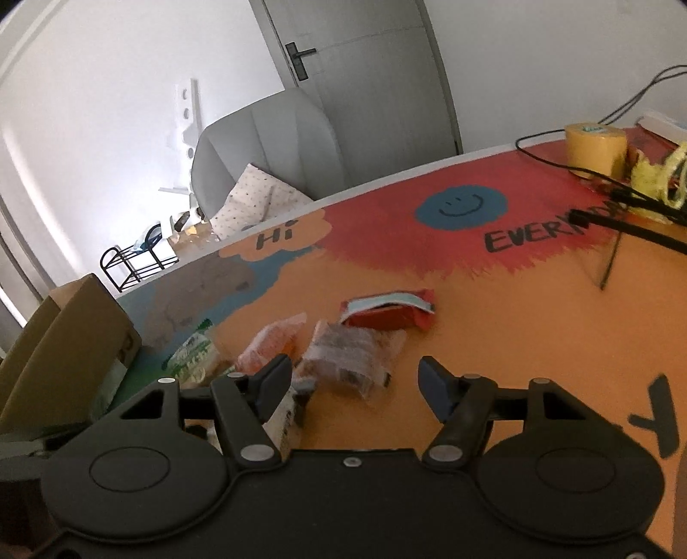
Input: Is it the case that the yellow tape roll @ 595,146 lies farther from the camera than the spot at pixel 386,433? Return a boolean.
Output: true
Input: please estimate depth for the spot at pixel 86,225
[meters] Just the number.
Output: 1.744
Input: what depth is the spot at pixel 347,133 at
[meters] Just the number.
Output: 1.670
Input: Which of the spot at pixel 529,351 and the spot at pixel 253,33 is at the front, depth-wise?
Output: spot at pixel 529,351
